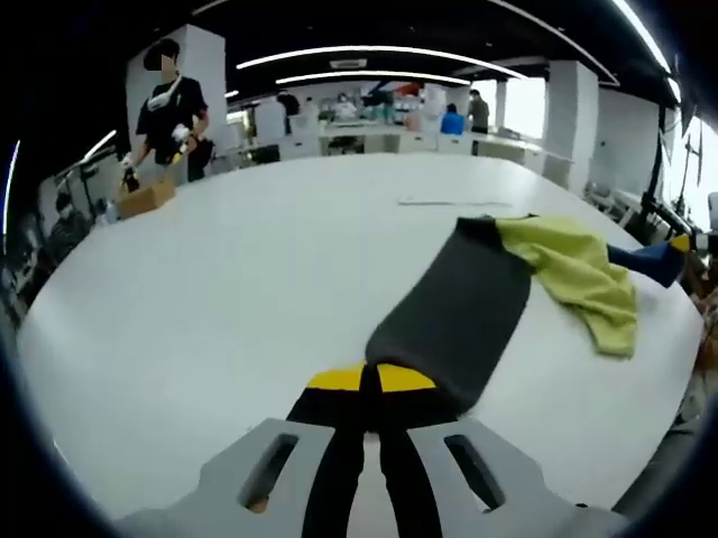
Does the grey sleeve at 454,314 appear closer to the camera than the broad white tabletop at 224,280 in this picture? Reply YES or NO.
YES.
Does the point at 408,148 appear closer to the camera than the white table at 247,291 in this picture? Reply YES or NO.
NO.
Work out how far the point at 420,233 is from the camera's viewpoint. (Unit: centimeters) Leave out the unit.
36.7
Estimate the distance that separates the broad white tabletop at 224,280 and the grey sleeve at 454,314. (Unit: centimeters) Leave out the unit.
28.7
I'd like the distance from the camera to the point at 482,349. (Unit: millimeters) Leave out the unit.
179
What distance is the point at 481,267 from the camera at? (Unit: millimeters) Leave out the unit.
273
